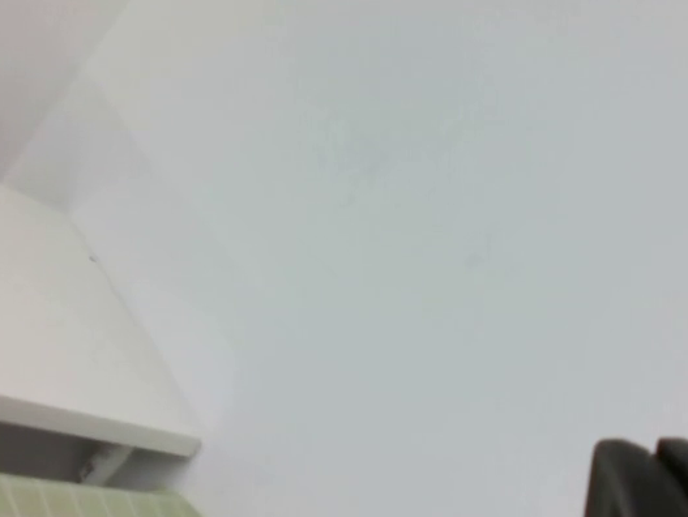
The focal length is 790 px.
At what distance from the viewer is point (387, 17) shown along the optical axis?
1030mm

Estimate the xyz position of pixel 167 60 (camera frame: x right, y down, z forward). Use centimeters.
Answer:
(-29.1, -32.6, 132.2)

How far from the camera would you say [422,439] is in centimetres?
84.6

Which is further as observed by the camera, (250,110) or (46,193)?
(46,193)

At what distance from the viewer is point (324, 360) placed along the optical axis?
3.153 feet

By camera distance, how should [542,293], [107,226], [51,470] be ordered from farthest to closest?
1. [107,226]
2. [51,470]
3. [542,293]

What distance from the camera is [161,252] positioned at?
4.008 feet

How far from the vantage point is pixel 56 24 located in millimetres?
1446

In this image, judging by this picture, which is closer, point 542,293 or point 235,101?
point 542,293

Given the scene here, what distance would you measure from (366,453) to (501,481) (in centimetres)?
17.2

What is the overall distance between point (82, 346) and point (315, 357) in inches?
12.30

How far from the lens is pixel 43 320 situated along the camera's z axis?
1025mm

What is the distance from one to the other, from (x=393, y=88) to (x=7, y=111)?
84.9 centimetres

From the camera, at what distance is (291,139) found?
3.578 ft

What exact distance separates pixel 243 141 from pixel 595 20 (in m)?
0.52

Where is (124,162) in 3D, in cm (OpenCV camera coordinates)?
(-36.7, -16.1, 133.2)

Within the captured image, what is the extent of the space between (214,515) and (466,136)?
1.800 ft

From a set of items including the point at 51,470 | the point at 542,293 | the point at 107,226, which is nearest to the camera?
the point at 542,293

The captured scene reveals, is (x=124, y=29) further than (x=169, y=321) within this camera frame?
Yes

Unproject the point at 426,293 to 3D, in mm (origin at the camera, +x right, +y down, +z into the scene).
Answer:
(92, 39, 886)

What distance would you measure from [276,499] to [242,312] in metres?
0.26

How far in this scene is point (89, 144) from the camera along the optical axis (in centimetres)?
141.4

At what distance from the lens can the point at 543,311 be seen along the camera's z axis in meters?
0.79
